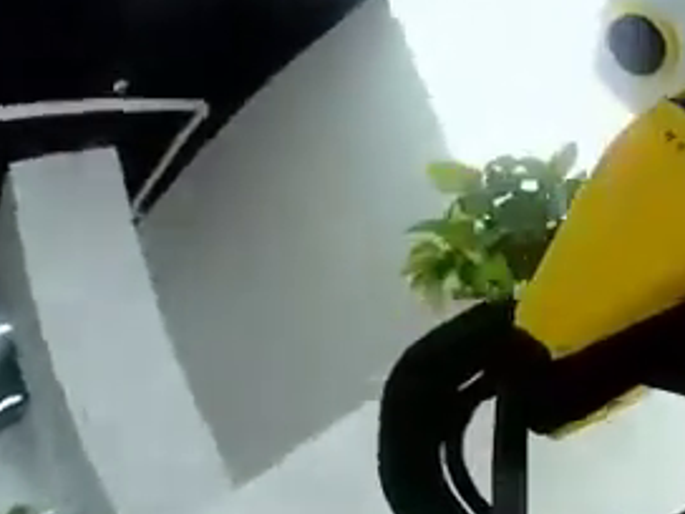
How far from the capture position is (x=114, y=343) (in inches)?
102.07

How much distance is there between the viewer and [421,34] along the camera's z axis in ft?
8.071

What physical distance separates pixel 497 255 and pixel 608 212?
2.349ft

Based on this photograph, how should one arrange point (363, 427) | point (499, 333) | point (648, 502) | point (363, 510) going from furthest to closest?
point (363, 427), point (363, 510), point (648, 502), point (499, 333)

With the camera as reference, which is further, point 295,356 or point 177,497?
point 295,356

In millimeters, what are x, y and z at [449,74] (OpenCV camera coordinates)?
(438, -867, 2399)

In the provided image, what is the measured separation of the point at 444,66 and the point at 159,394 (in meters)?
2.111

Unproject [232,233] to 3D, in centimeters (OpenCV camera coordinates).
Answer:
(-69.0, -16.5, 328.4)

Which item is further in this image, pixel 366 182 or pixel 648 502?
pixel 366 182

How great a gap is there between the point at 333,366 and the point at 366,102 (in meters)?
1.409

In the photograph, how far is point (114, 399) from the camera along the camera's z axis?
8.106 ft

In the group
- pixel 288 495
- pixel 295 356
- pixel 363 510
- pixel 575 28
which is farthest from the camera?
pixel 295 356

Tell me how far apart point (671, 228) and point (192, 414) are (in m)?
2.930

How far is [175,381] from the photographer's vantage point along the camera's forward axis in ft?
9.040

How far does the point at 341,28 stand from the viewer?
2.696 m

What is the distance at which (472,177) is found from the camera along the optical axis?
33.94 inches

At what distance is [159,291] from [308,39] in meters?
2.062

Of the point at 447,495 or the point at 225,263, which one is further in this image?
the point at 225,263

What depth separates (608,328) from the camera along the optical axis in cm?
7.2

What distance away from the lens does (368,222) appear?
2.698 meters

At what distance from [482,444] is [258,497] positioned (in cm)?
45.2

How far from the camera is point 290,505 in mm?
651

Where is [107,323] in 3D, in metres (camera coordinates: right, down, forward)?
(-1.262, 0.261, 2.600)
